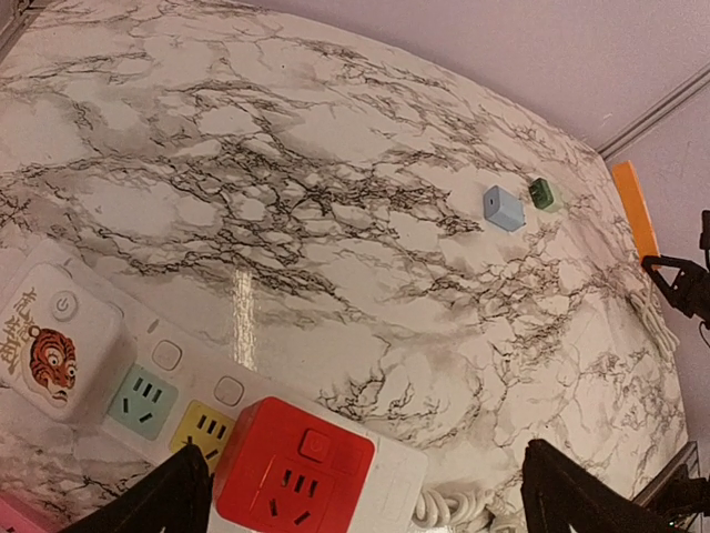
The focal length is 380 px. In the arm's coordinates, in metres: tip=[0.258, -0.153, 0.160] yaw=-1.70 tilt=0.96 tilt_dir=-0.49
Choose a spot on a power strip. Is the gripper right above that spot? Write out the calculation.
Power strip: pixel (205, 388)
Where the gripper would land: (295, 458)
Offset right in the picture ~ -0.038 m
Offset up in the picture ~ 0.033 m
Picture right, in the arm's axes = (cos(yaw), sin(yaw)) = (cos(-1.70), sin(-1.70)) = (-0.129, -0.992)
Picture up, in the arm's axes = (-sin(yaw), cos(yaw)) = (0.992, -0.129)
Move = offset right * picture right + offset up * picture up = -0.038 * (-0.129, -0.992) + 0.033 * (0.992, -0.129) = (0.038, 0.033) m
Goal = tip + move = (0.258, -0.153) + (0.038, 0.033) = (0.296, -0.120) m
Length of the move = sqrt(0.038**2 + 0.033**2) = 0.050 m
Lined up (within 0.02 m)? 0.050 >= 0.02, so no
